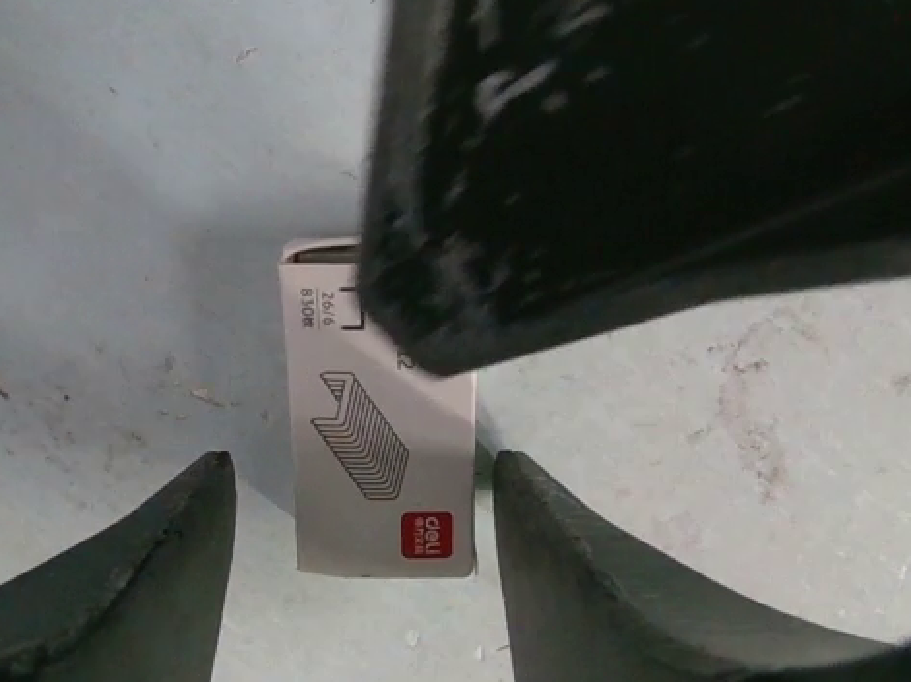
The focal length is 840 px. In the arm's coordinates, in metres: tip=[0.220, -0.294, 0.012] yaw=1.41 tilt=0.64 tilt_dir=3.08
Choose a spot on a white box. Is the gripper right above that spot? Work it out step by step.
White box: at (378, 415)
Going straight down, the gripper lands at: (362, 467)
Error right in the picture ~ 0.004 m
Error up in the picture ~ 0.014 m
Picture right, in the arm's axes = (cos(yaw), sin(yaw)) = (cos(1.41), sin(1.41)) = (0.160, 0.987)
Picture up, in the arm's axes = (-sin(yaw), cos(yaw)) = (-0.987, 0.160)
Move = error right * picture right + error up * picture up = 0.004 * (0.160, 0.987) + 0.014 * (-0.987, 0.160) = (-0.013, 0.006) m
Target = tip + move = (0.220, -0.294) + (-0.013, 0.006) = (0.207, -0.288) m
Distance to move = sqrt((-0.013)**2 + 0.006**2) = 0.014 m
Lined up (within 0.02 m)? 0.014 < 0.02, so yes
